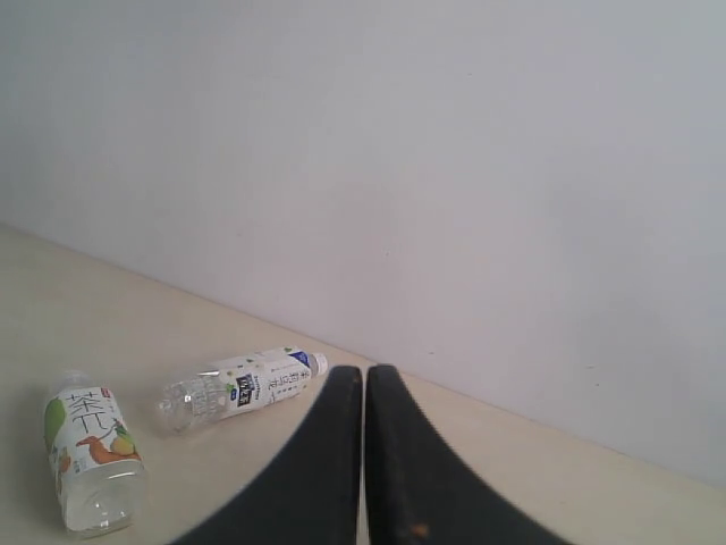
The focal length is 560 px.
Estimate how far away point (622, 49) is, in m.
0.599
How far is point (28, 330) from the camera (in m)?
0.727
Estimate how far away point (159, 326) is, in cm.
80.1
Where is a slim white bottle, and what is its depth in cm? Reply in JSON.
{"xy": [238, 385], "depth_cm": 61.0}
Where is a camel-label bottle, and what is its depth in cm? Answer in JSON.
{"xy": [99, 476], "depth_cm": 44.9}
